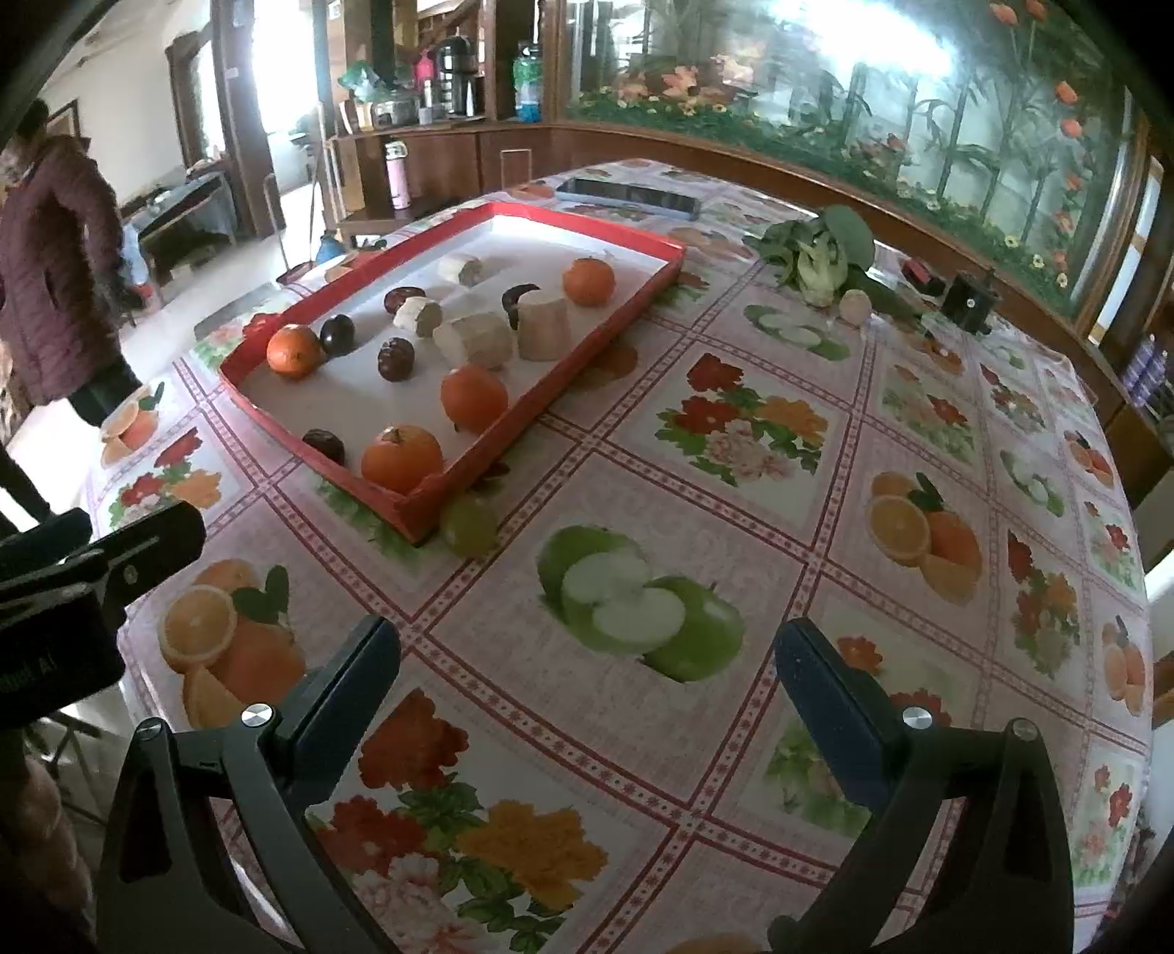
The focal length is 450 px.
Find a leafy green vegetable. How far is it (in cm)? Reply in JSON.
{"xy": [821, 253], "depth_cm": 32.2}
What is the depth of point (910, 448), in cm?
23.0
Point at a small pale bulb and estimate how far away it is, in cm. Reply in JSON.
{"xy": [855, 304], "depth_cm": 30.1}
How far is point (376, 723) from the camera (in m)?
0.131
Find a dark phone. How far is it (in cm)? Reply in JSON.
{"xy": [624, 195], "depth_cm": 44.3}
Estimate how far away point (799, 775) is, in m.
0.126
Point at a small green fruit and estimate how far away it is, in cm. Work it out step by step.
Pixel: (469, 525)
Endpoints: (450, 547), (493, 508)
Size in the image = √((493 - 450)² + (547 - 508)²) = 58 px
True size ≈ 2.3 cm
Depth = focal length · true size / size in the image = 450 · 2.3 / 58 = 17.8 cm
